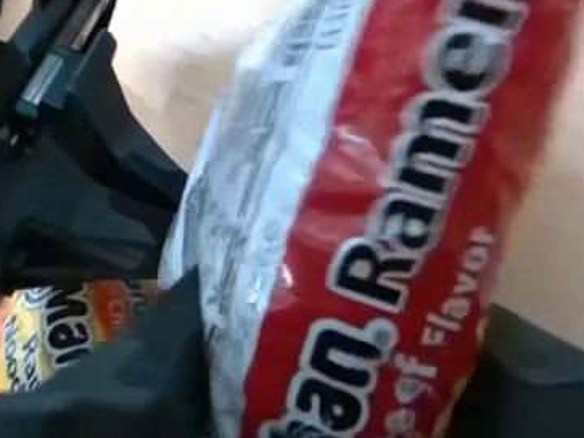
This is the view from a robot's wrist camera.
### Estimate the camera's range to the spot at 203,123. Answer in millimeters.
The spot at 203,123 sits about 194 mm away.

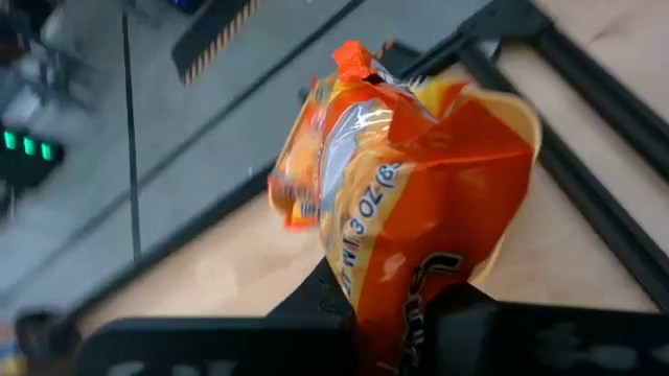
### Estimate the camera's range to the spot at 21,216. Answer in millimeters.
The spot at 21,216 sits about 2846 mm away.

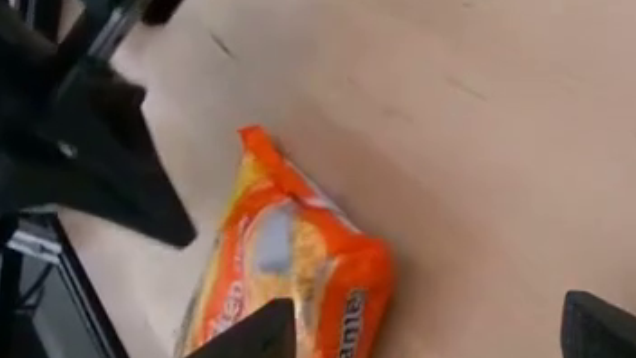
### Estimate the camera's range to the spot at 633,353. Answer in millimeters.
The spot at 633,353 sits about 75 mm away.

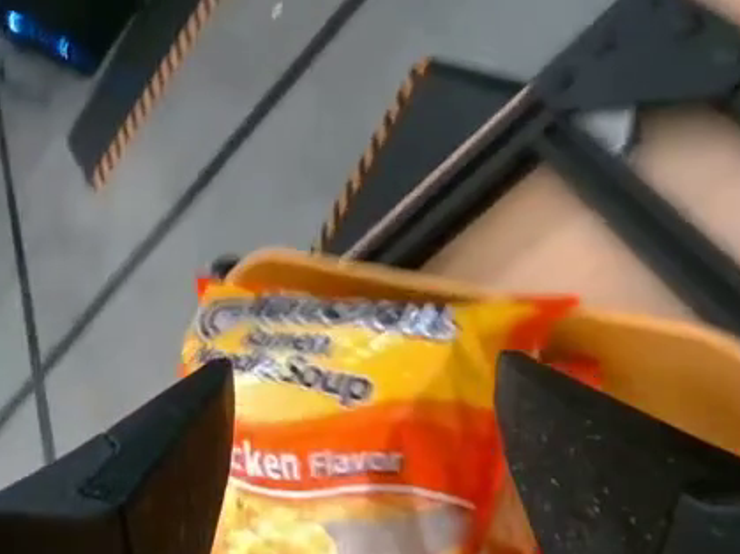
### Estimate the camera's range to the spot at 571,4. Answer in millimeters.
The spot at 571,4 sits about 1195 mm away.

